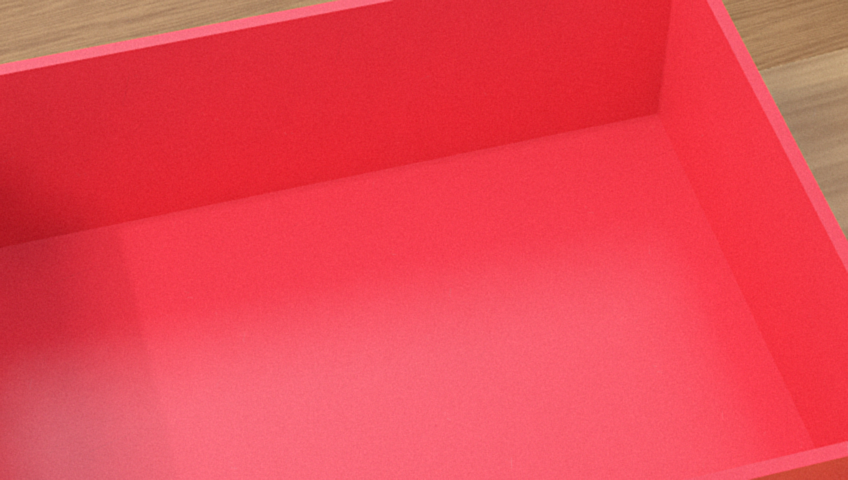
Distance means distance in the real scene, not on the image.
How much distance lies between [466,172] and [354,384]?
0.312 feet

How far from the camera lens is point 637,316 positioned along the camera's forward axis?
2.219 feet

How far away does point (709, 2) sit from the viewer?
0.656 metres

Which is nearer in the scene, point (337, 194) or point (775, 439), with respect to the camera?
point (775, 439)

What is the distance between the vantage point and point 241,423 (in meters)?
0.649

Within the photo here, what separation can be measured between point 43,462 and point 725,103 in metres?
0.237

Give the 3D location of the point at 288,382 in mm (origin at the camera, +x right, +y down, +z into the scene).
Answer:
(-42, 44, 659)

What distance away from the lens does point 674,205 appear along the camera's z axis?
2.317ft

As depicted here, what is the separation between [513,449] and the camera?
64.4 cm

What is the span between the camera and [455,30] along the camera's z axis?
0.674m

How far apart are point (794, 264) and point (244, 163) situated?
18.4cm

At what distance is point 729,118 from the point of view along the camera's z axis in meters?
0.659

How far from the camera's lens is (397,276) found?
686 millimetres

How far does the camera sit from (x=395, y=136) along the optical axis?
2.313 ft

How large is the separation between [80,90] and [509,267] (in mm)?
149

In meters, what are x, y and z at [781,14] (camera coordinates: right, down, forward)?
(0.327, -0.206, 1.938)

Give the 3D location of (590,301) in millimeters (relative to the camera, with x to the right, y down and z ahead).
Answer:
(53, 20, 680)

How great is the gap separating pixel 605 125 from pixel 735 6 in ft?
4.096

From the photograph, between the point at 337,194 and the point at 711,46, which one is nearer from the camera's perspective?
the point at 711,46

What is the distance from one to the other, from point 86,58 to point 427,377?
0.144 m
